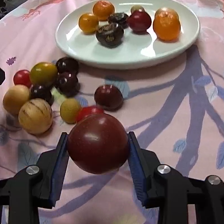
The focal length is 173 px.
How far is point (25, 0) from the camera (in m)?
1.06
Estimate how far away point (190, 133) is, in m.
0.16
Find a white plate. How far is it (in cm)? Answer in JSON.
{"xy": [73, 41], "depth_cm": 30.1}
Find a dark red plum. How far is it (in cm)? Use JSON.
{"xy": [98, 143], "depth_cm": 9.9}
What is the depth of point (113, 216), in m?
0.12
